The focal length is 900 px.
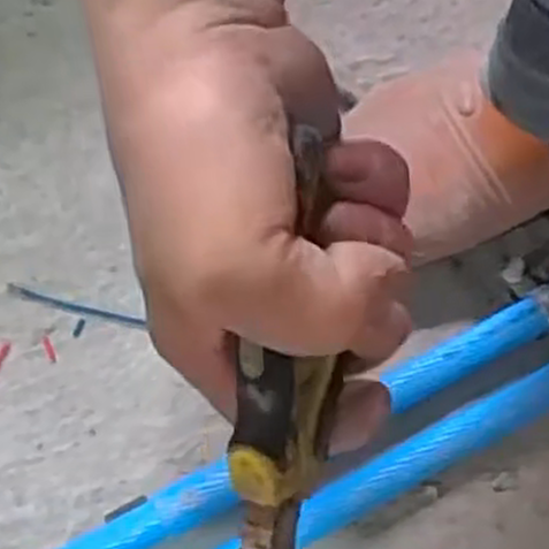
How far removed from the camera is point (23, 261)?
1.610 ft

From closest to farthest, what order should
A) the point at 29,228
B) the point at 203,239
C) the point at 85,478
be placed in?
the point at 203,239 < the point at 85,478 < the point at 29,228

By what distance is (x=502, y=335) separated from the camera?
1.537 ft

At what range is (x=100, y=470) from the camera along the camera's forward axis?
1.485ft

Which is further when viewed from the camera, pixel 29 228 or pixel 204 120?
pixel 29 228

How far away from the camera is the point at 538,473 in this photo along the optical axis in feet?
1.522

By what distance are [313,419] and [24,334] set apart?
10.63 inches

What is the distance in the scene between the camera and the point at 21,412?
460mm

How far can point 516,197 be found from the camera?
0.461 meters

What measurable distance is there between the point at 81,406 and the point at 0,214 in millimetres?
120

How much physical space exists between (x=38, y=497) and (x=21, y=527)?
17 millimetres

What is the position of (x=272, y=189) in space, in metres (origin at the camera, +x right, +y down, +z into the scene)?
(-0.001, -0.019, 0.203)

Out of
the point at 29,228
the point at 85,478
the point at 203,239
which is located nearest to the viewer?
the point at 203,239

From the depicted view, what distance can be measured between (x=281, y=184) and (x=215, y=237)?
21 millimetres

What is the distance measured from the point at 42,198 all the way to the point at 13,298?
0.201 ft

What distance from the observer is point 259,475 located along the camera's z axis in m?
0.222

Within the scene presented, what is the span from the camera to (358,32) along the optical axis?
54.7 cm

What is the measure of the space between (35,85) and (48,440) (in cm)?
21.0

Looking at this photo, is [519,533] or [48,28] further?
[48,28]

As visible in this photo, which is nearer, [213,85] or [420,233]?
[213,85]

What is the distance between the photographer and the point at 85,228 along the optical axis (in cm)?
50.1

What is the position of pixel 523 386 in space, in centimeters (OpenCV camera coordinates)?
(12.6, 5.7, 46.2)

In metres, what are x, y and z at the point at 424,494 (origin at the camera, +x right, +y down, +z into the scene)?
(0.075, 0.111, 0.454)
